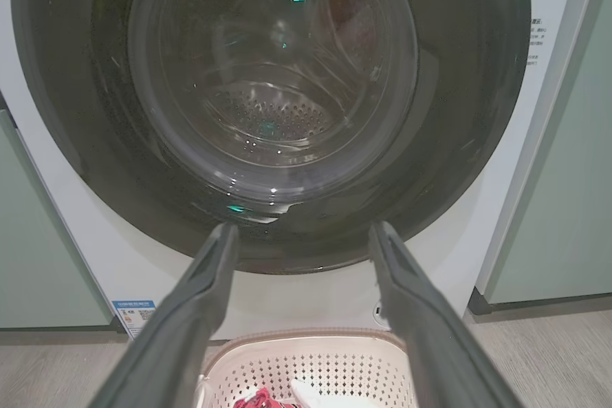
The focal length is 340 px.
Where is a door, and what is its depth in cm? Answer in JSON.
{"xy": [67, 126], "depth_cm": 35.1}
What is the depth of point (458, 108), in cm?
34.8
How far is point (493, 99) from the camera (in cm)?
33.5
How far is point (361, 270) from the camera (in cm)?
52.7
